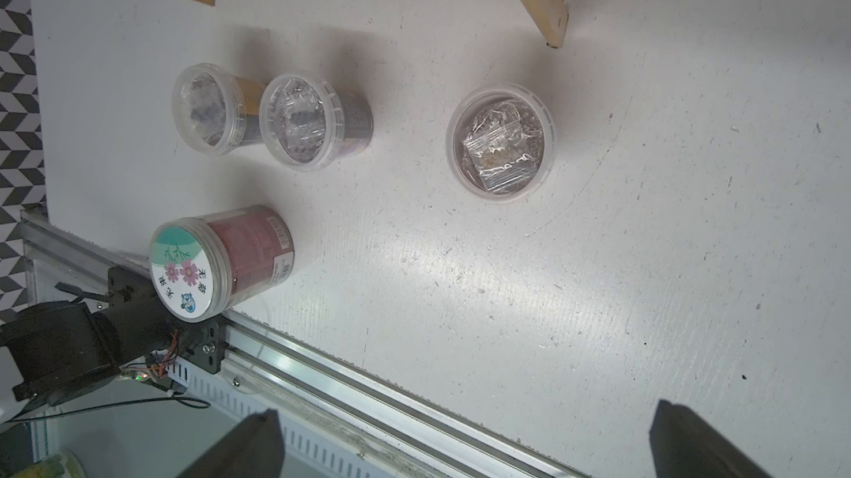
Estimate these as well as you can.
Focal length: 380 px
Question: the flowered lid less than 40 cm from the end effector fingertips
Answer: yes

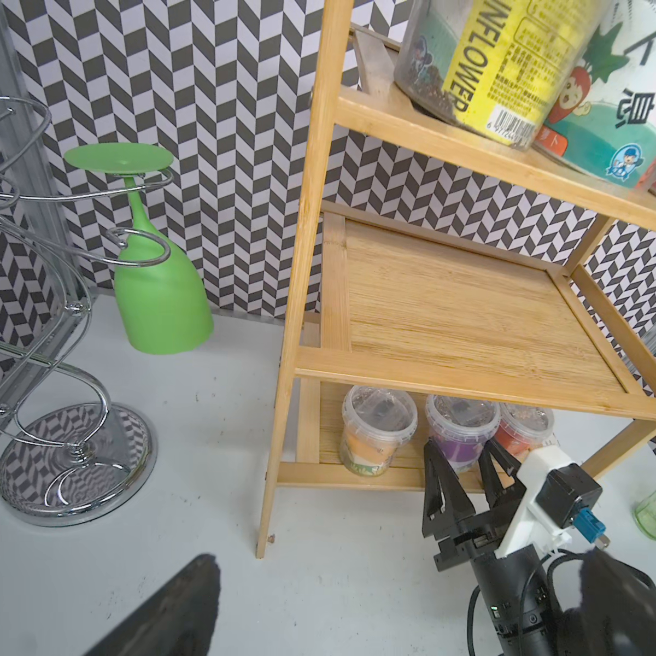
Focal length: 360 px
Question: the purple-labelled seed container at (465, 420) less than 20 cm from the end effector fingertips
Answer: no

